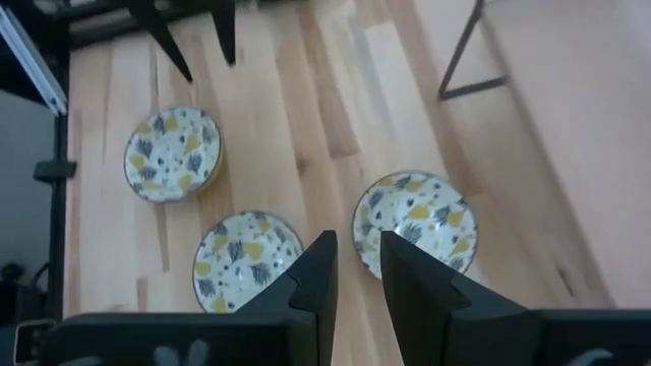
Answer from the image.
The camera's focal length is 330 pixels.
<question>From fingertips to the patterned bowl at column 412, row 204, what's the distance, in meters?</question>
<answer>0.273</answer>
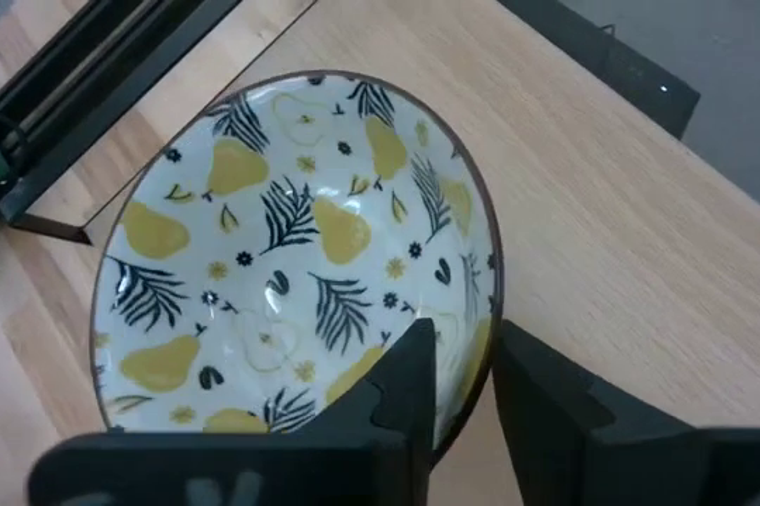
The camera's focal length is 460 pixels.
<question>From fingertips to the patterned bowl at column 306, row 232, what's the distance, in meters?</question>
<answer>0.072</answer>
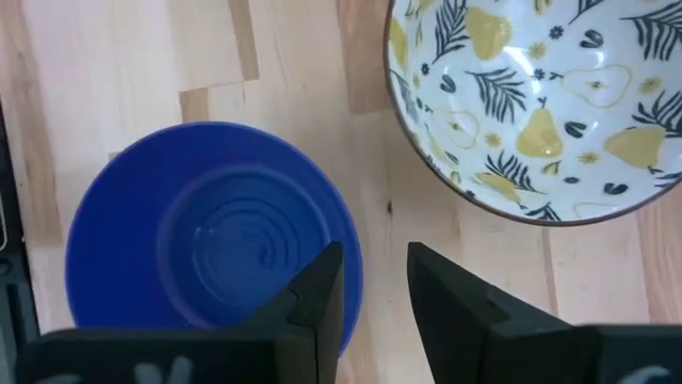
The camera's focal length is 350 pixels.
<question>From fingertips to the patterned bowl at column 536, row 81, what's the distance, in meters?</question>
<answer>0.120</answer>
